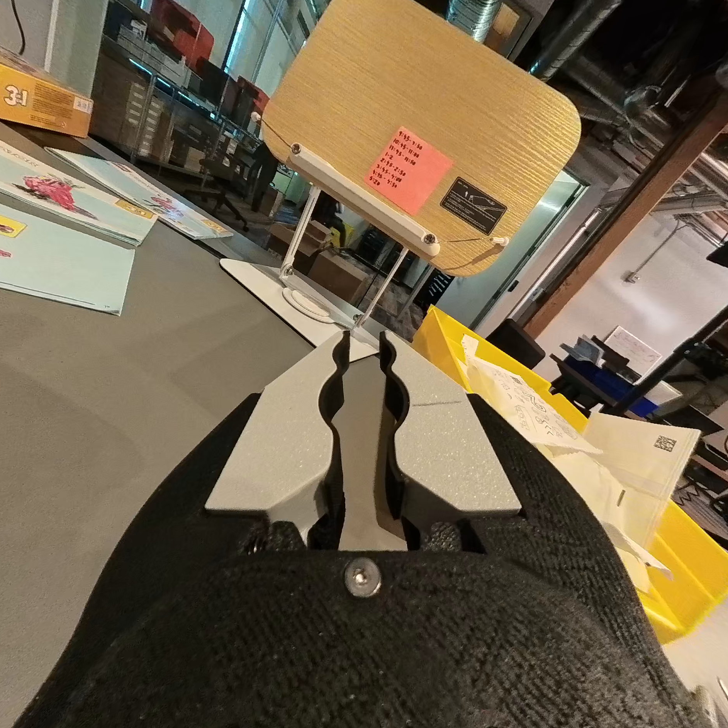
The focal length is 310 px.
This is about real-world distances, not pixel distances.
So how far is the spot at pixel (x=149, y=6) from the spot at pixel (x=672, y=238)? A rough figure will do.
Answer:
Roughly 6.34 m in a straight line.
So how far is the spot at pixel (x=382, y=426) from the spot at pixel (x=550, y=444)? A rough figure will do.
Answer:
Roughly 0.14 m in a straight line.
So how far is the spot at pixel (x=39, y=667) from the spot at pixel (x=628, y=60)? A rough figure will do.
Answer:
Roughly 4.29 m in a straight line.
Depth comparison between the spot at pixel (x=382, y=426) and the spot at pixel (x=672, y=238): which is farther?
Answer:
The spot at pixel (x=672, y=238) is deeper.
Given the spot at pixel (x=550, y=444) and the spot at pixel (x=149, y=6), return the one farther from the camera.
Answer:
The spot at pixel (x=149, y=6), it's more distant.
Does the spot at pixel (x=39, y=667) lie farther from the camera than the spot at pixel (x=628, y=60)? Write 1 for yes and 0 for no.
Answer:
0
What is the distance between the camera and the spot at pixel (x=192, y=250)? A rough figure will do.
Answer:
I'd estimate 0.39 m.
